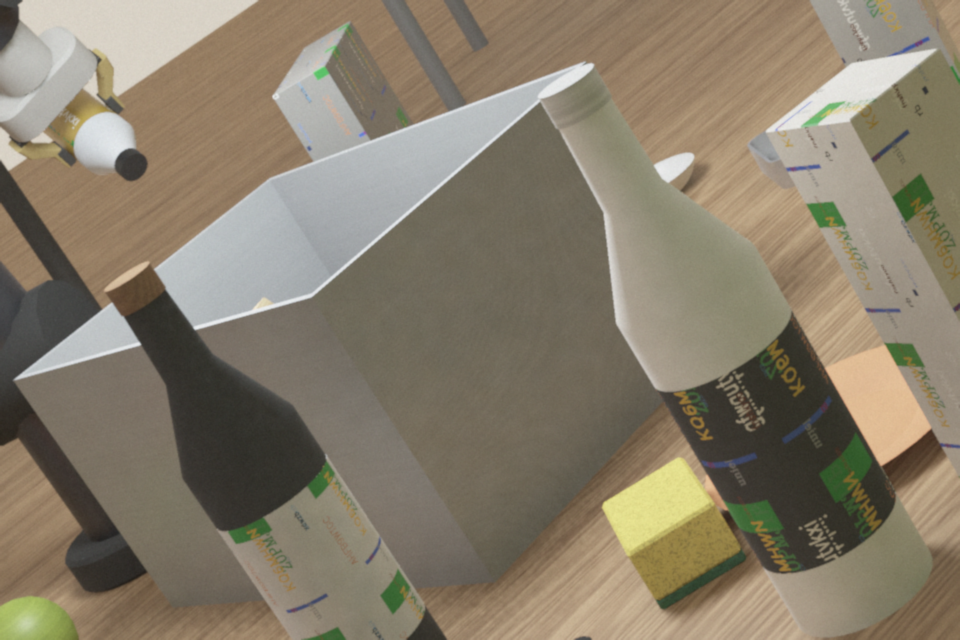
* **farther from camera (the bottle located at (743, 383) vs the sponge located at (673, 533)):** the sponge
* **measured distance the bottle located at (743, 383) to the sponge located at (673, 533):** 19 cm
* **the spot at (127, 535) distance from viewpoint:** 156 cm
